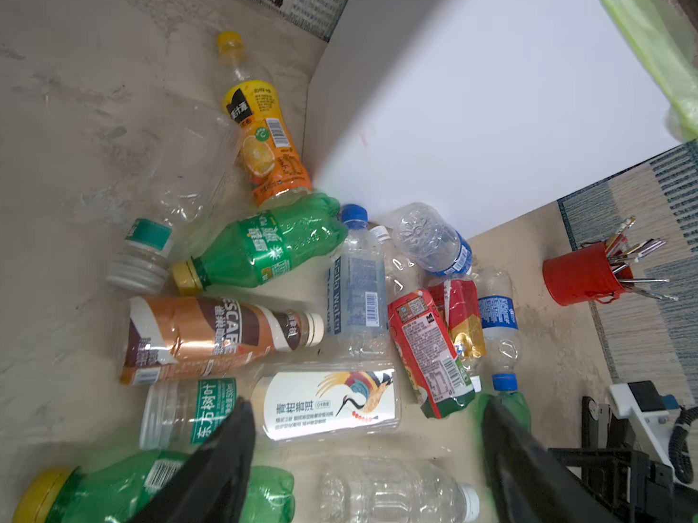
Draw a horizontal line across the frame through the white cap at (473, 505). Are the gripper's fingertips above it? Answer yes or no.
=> yes
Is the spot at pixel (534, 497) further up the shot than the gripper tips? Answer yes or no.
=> no
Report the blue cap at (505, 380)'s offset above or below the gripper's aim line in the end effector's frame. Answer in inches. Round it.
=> down: 10 in
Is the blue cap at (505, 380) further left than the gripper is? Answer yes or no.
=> no
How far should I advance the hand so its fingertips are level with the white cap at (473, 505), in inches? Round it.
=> 4 in
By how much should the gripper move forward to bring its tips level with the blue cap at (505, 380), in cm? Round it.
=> 23 cm
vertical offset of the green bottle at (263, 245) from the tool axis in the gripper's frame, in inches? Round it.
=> down: 2 in
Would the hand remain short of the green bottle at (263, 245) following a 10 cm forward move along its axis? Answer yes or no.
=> yes
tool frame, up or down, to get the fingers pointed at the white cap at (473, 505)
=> down
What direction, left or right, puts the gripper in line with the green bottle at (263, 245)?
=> left
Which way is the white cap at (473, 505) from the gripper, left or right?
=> right
